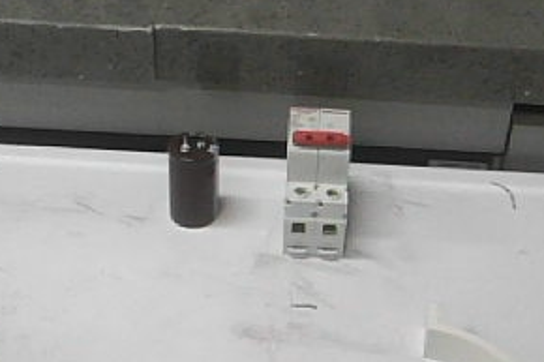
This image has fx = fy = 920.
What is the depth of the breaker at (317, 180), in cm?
53.0
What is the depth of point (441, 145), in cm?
61.3
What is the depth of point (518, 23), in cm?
57.8
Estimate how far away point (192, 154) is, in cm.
53.4
